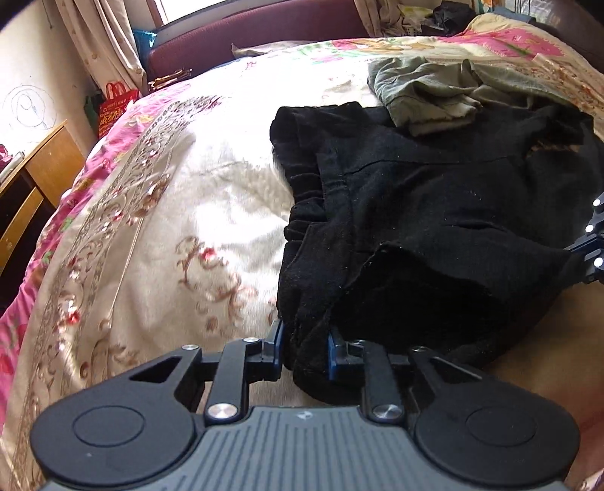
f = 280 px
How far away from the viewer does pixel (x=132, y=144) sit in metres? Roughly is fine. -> 0.56 m
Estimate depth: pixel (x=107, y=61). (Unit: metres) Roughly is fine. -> 1.18 m
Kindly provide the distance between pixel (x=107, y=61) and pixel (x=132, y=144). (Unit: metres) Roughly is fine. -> 1.55 m
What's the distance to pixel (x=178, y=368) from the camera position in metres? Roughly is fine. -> 0.08 m
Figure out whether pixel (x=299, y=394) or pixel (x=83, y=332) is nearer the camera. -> Pixel (x=299, y=394)
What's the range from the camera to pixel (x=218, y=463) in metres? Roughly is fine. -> 0.04 m
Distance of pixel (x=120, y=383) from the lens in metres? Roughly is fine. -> 0.06 m
